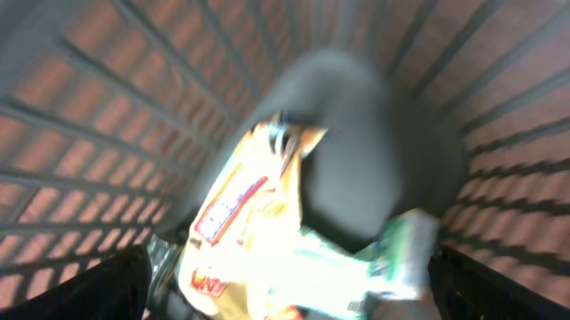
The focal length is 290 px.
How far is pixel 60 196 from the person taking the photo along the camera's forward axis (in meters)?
0.191

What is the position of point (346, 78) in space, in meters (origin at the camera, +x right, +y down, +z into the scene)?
(0.069, -0.096, 0.338)

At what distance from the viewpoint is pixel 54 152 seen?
0.169 m

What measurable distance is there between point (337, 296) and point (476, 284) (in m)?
0.214

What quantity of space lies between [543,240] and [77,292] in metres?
0.227

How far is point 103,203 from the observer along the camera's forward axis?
227mm

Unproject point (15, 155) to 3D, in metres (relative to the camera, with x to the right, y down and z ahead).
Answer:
(-0.145, -0.003, 0.152)

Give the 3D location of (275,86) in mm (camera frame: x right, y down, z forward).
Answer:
(-14, -85, 333)

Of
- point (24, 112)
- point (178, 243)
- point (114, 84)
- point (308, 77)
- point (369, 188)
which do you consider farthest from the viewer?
point (308, 77)

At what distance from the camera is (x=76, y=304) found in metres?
0.066

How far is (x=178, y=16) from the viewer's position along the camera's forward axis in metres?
0.179

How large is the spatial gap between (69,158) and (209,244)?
0.129 metres

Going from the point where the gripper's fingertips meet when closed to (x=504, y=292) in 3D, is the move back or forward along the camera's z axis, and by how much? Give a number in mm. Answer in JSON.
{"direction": "back", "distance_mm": 30}

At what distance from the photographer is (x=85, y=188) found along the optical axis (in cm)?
20.4

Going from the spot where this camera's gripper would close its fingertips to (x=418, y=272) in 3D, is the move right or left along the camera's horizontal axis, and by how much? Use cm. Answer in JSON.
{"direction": "right", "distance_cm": 11.1}

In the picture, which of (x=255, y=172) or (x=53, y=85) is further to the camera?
(x=255, y=172)

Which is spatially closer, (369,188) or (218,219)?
(218,219)

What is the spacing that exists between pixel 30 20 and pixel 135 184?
14.7cm

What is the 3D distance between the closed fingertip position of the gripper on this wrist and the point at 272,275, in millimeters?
180

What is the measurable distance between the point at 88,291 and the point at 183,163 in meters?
0.221

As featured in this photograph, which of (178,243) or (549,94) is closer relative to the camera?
(549,94)

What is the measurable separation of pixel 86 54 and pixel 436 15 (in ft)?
0.775

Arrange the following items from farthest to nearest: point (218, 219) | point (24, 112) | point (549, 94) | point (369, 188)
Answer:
point (369, 188)
point (218, 219)
point (549, 94)
point (24, 112)

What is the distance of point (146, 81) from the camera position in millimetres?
190

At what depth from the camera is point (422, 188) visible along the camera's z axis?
30.8 centimetres

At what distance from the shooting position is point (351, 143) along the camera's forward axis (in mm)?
325

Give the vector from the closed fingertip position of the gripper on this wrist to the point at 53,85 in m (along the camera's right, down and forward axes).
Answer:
(-0.119, -0.072, 0.052)
